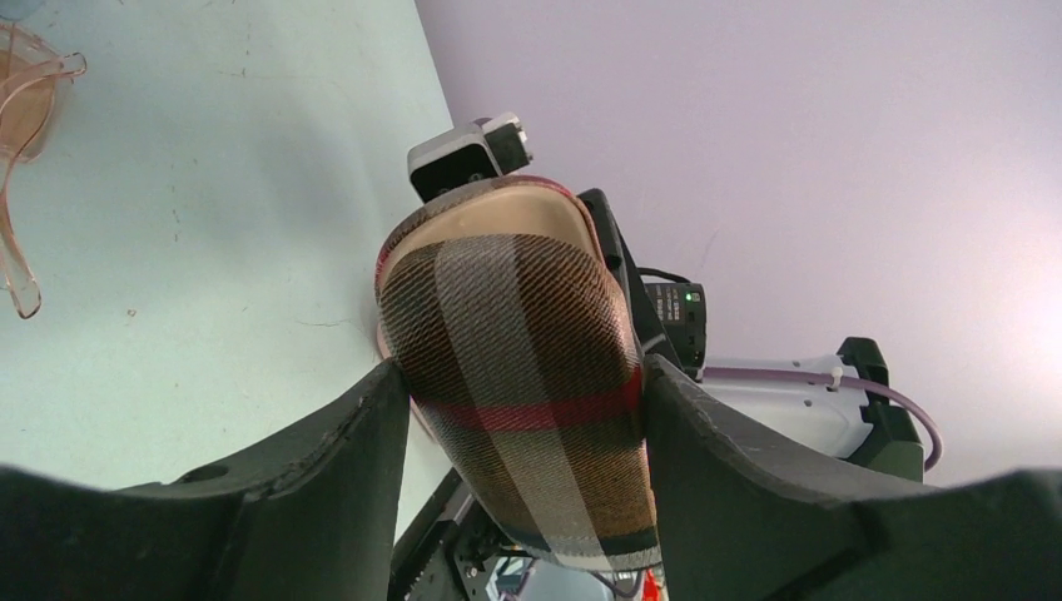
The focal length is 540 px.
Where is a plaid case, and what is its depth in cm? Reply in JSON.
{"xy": [502, 306], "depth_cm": 11.7}
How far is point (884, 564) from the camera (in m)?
0.050
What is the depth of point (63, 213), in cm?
27.1
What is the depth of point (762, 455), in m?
0.080
